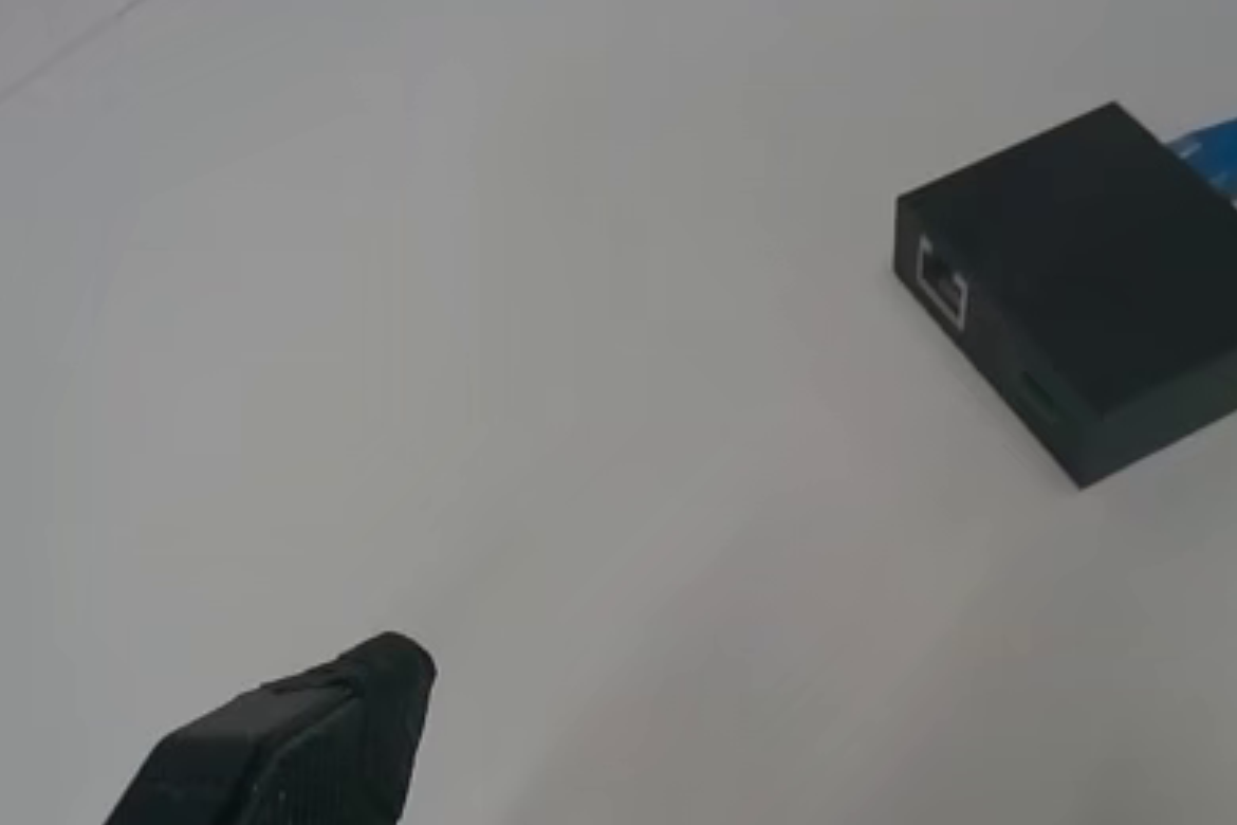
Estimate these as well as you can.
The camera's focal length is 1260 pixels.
- the small black box located at (1124, 306) width, estimated: 56mm.
- the small black box located at (1124, 306) depth from viewpoint: 188mm.
